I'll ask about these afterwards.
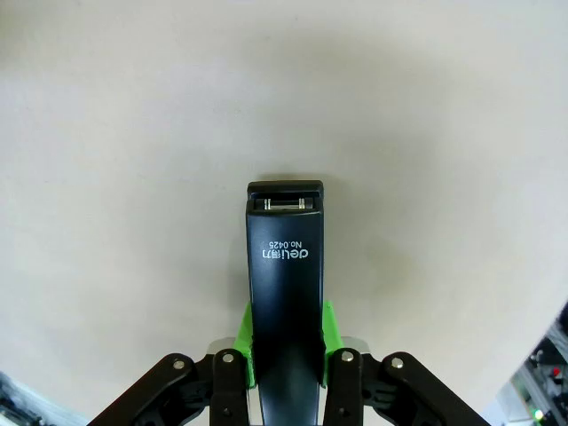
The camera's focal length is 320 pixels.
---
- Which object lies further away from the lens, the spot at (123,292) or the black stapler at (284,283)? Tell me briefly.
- That would be the spot at (123,292).
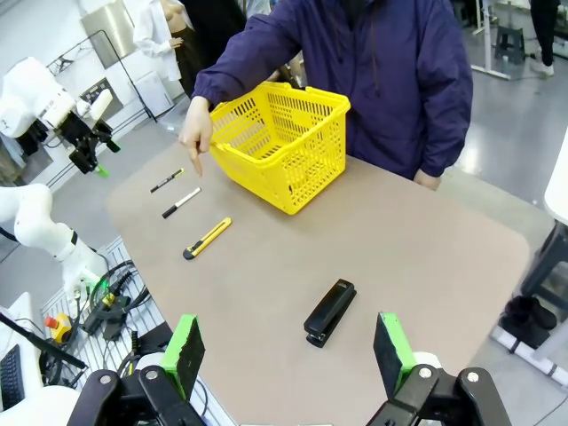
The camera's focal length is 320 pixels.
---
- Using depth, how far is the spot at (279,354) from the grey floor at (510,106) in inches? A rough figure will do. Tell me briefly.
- Approximately 110 in.
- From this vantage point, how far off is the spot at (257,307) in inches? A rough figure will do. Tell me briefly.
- Approximately 23 in.
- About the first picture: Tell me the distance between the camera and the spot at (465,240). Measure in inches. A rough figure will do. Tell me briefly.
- Depth: 6 in.
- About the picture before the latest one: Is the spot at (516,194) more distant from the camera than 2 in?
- Yes.
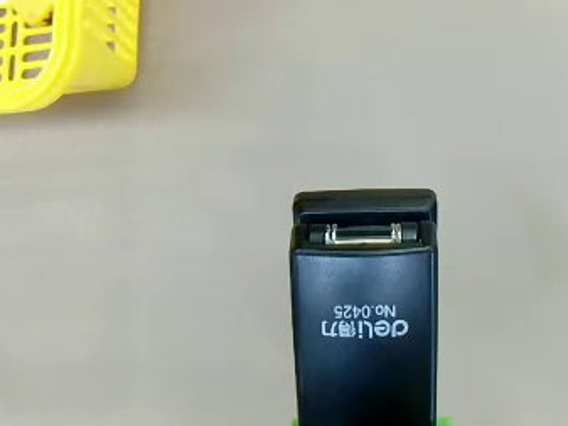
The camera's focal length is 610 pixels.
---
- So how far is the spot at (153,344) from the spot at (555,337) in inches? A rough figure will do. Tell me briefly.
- Just about 12 in.
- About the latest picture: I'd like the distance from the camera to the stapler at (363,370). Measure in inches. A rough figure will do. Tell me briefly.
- 4 in.
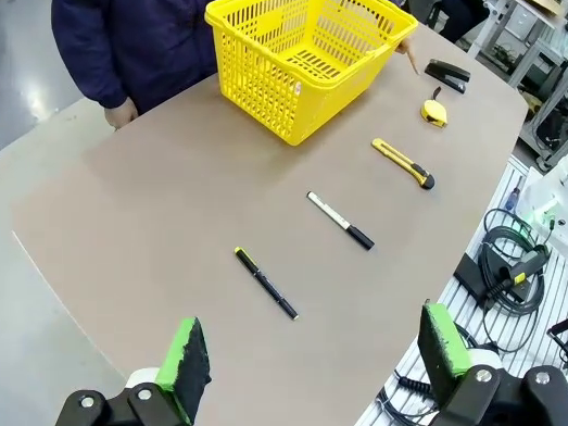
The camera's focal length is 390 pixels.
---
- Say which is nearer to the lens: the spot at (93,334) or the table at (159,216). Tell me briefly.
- The spot at (93,334) is in front.
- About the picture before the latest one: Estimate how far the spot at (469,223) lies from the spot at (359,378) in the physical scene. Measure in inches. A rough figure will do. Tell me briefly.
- approx 14 in
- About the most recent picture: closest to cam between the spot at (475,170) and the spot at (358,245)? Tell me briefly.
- It's the spot at (358,245).
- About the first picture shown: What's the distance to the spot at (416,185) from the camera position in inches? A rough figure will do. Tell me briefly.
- About 6 in.
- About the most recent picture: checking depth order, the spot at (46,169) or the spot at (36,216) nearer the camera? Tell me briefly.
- The spot at (36,216) sits closer.
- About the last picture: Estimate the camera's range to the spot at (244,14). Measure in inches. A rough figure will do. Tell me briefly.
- Looks like 25 in.
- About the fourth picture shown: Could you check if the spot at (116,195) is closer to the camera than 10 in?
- No.
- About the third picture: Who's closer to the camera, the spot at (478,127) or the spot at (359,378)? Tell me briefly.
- The spot at (359,378) is the nearer one.
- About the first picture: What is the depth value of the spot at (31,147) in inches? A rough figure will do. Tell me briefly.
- Its depth is about 6 in.
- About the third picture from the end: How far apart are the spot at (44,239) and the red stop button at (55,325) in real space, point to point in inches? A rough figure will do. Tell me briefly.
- Looks like 11 in.
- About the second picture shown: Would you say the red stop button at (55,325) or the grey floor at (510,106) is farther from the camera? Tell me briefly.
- My answer is the grey floor.
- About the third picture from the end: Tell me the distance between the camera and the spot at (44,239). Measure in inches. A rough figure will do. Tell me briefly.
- 31 in, roughly.
